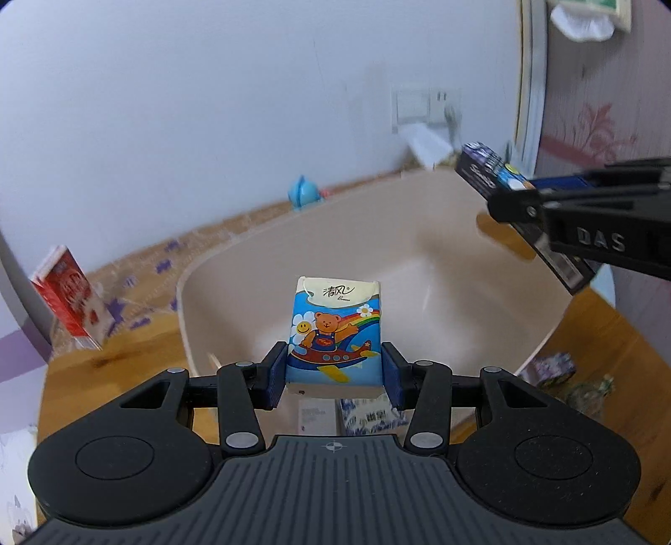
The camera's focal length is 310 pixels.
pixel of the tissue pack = column 335, row 331
